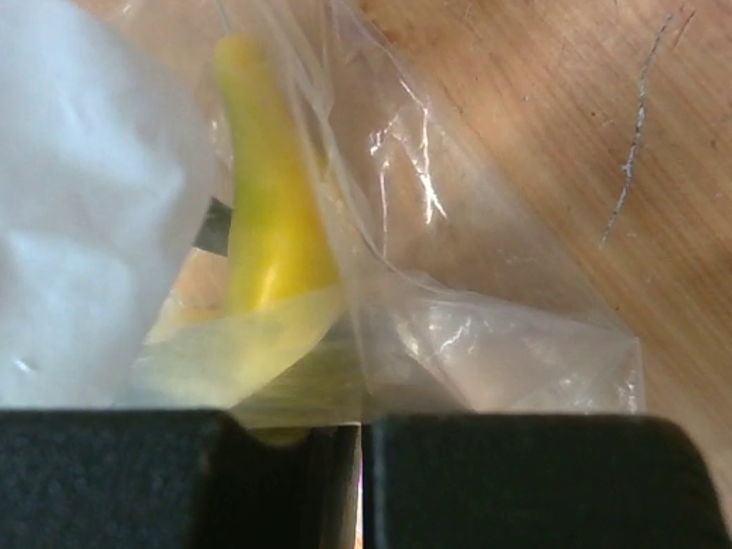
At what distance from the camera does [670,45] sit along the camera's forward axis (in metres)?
0.088

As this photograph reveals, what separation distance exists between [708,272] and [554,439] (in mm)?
84

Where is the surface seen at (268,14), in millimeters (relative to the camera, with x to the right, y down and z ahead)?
(-27, -71, 147)

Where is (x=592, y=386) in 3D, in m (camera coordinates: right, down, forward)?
(0.051, 0.025, 0.123)

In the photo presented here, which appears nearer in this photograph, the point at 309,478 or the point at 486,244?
the point at 309,478

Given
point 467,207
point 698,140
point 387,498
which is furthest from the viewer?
point 467,207

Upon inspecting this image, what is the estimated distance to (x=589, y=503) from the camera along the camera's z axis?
0.030 meters

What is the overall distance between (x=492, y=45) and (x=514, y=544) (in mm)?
102

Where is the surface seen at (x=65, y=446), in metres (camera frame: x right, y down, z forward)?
(-0.018, 0.010, 0.033)

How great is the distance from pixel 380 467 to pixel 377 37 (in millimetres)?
116

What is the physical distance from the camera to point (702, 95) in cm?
8.7

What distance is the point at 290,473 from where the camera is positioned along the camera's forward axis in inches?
1.88

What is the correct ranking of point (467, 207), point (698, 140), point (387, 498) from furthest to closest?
point (467, 207) > point (698, 140) > point (387, 498)

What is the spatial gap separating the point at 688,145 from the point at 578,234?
2.8 cm

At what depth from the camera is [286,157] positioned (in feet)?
0.447

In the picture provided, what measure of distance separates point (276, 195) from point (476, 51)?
5.7cm

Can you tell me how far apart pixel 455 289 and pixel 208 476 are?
113mm

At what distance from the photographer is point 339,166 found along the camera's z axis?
143mm

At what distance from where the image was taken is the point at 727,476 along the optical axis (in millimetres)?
110

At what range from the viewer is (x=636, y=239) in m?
0.104

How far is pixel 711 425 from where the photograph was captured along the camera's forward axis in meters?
0.109

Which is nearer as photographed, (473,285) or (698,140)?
(698,140)

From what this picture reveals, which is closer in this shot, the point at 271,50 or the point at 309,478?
the point at 309,478
